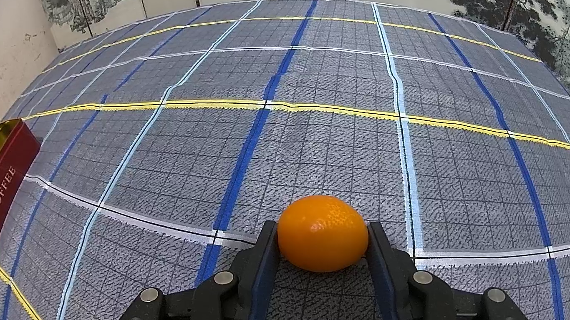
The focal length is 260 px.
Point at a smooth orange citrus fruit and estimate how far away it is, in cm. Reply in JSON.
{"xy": [322, 233], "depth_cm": 9.7}
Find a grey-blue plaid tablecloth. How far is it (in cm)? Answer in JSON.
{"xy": [324, 81], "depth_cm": 21.3}
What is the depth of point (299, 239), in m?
0.098
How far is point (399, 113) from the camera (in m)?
0.189
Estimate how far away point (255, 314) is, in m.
0.065
